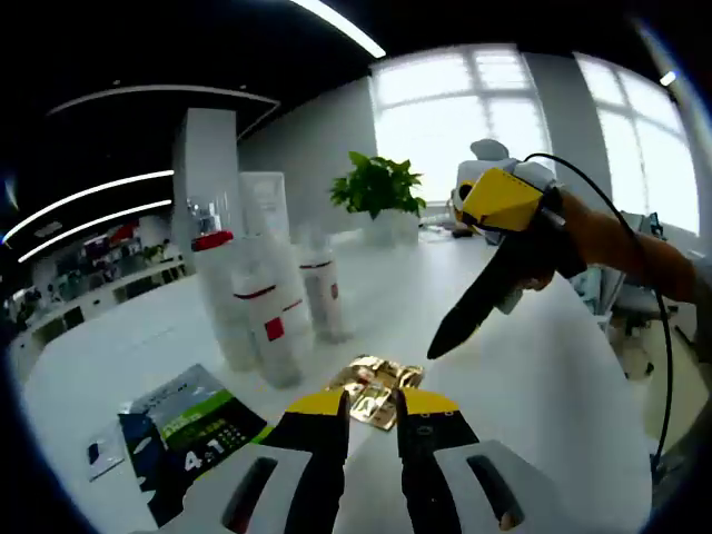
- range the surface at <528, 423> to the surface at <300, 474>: 0.139 meters.
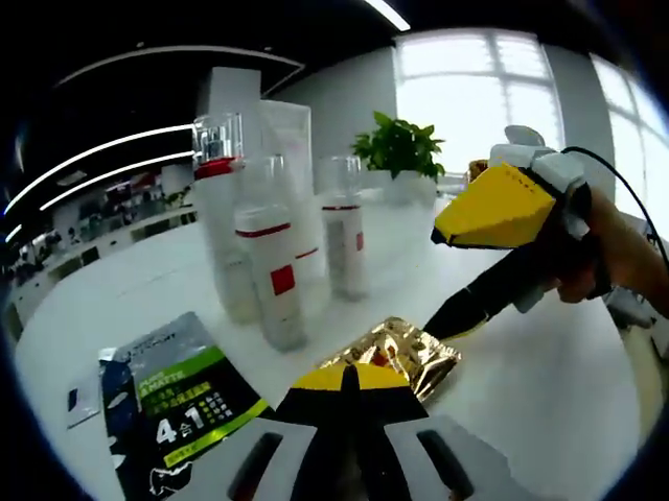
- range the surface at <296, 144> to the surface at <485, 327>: 0.225 meters.
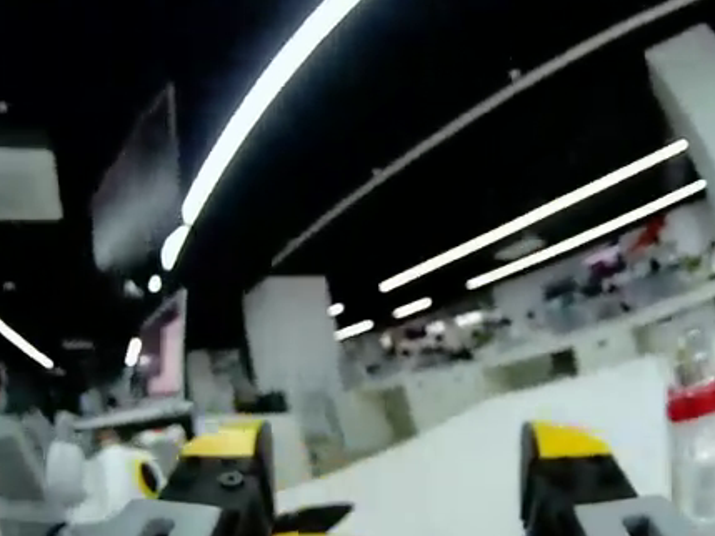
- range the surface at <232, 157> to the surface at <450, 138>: 1.925 meters.
